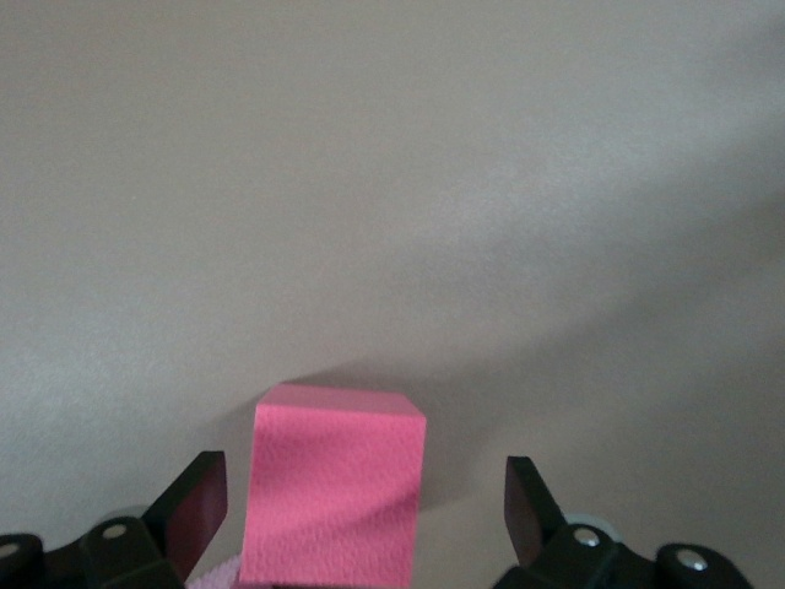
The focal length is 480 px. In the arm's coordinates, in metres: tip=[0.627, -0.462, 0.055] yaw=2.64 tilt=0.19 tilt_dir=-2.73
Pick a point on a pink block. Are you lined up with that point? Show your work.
Pink block: at (336, 460)
Spot straight below the gripper: (366, 479)
Error right in the image ≈ -0.010 m
Error up in the image ≈ 0.008 m
Image right, in the arm's axes = (cos(yaw), sin(yaw)) = (cos(2.64), sin(2.64)) = (-0.877, 0.481)
Image up, in the arm's axes = (-sin(yaw), cos(yaw)) = (-0.481, -0.877)
Move = error right · image right + error up · image up = -0.010 · (-0.877, 0.481) + 0.008 · (-0.481, -0.877) = (0.005, -0.012) m
Goal = tip + move = (0.627, -0.462) + (0.005, -0.012) = (0.632, -0.474) m
Distance to move = √(0.005² + (-0.012)²) = 0.013 m
Lined up (within 0.02 m)? 0.013 < 0.02, so yes
